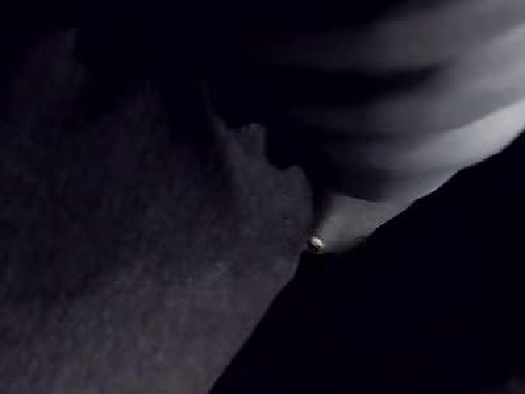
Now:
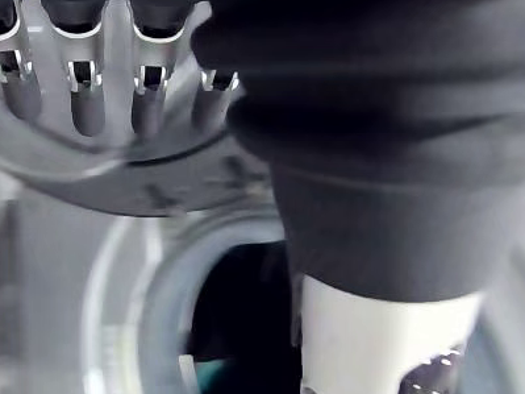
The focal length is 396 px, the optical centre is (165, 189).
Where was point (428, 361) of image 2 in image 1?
moved
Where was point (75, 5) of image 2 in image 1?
moved
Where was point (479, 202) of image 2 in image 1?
moved
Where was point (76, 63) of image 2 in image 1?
moved
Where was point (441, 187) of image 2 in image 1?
moved
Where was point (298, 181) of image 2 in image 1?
on the gripper
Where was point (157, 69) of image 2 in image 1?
moved
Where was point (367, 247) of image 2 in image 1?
on the gripper
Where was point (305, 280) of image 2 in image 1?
on the gripper
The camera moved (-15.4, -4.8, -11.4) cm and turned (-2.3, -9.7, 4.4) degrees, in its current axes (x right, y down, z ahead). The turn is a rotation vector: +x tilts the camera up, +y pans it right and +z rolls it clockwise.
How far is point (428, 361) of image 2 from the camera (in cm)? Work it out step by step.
In image 1: it moved, so can't triangulate
Depth by eye ~ 8.8 cm
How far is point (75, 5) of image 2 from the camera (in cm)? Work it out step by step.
In image 1: it moved, so can't triangulate
Depth by eye ~ 11.3 cm
